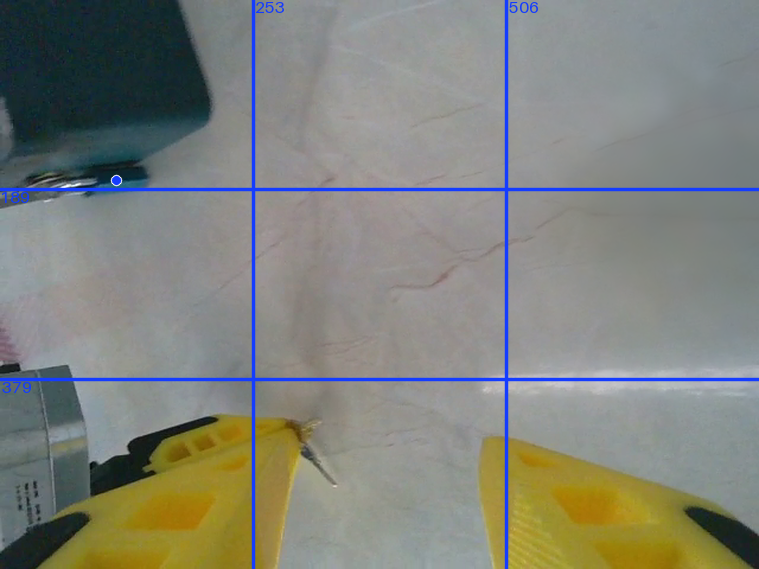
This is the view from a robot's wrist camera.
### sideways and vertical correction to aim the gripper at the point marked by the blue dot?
Shift 5.1 inches left and 0.7 inches up.

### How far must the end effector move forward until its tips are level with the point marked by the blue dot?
It's 6.3 inches.

